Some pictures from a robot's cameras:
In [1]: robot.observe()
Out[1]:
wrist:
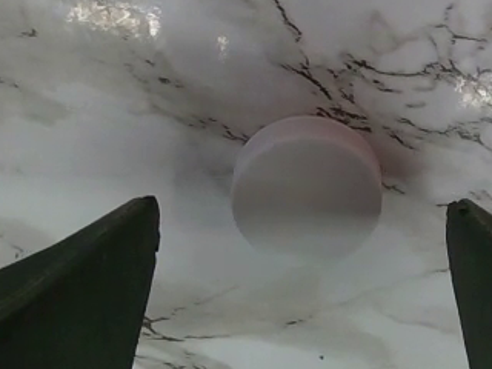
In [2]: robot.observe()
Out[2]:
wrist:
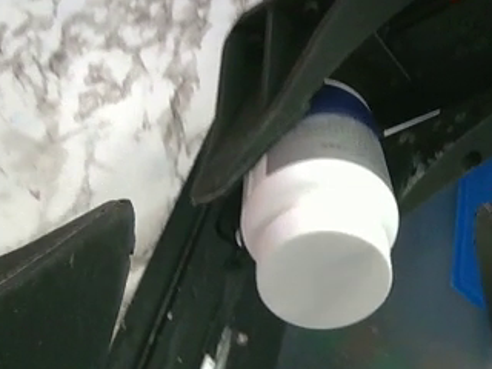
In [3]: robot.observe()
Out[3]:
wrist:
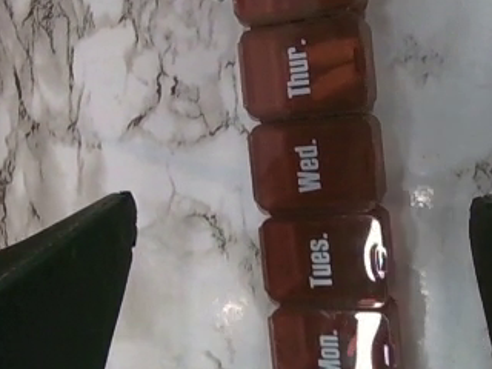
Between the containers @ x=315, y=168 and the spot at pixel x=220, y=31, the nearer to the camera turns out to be the containers @ x=315, y=168.
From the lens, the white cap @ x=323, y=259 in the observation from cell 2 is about 168 mm away.
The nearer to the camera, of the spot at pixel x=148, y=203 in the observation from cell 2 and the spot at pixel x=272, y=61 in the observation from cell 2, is the spot at pixel x=272, y=61 in the observation from cell 2.
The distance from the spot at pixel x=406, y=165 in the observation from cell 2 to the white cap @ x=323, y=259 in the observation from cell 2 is 78 mm.
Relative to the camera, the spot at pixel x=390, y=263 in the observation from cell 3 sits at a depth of 176 mm.
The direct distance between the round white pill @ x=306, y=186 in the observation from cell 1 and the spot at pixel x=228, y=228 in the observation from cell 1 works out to 32 mm.
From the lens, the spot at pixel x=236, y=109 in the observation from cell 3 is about 212 mm away.
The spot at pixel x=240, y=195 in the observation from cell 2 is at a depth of 627 mm.
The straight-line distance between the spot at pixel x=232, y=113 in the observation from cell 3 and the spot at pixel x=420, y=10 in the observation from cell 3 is 74 mm.
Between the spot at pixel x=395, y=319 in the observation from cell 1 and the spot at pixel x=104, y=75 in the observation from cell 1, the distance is 111 mm.
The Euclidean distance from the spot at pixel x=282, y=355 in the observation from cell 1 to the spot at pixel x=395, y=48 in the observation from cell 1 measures 106 mm.
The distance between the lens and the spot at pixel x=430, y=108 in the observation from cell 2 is 241 mm.
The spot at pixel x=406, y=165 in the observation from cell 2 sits 229 mm from the camera.
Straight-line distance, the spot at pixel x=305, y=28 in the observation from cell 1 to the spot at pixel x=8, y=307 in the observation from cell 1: 90 mm.
